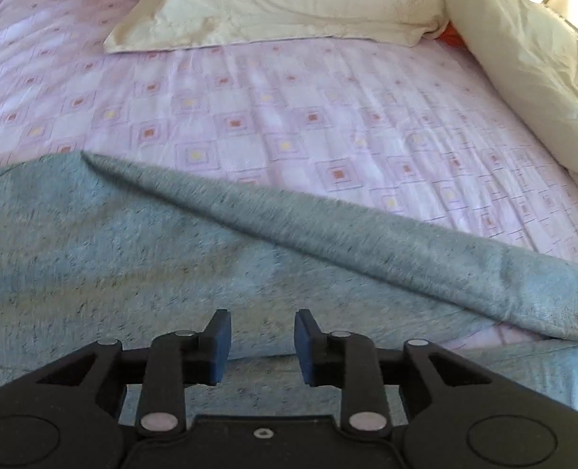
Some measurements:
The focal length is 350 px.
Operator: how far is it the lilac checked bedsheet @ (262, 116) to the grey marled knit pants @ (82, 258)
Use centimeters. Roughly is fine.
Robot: approximately 22 cm
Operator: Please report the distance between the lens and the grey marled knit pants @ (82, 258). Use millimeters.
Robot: approximately 206 mm
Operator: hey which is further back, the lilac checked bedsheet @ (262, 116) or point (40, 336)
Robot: the lilac checked bedsheet @ (262, 116)
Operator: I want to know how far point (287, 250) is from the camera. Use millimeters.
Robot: approximately 248 mm
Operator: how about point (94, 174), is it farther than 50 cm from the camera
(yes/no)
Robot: no
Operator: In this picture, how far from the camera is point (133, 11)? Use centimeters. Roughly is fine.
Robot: approximately 42 cm
